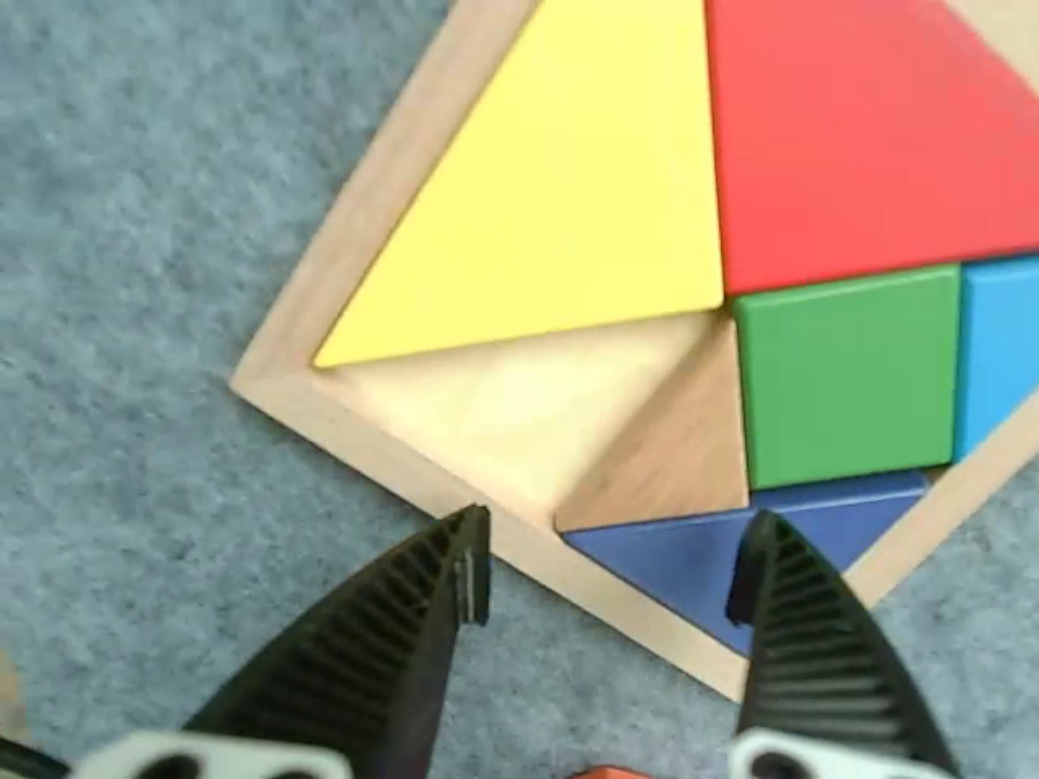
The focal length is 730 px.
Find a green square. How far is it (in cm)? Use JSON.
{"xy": [846, 361], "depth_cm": 11.8}
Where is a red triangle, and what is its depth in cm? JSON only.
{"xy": [879, 133], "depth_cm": 10.6}
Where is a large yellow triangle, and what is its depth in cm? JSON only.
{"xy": [564, 215], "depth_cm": 11.1}
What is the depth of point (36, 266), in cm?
12.5
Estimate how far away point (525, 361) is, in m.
0.127
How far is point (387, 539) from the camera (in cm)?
14.4
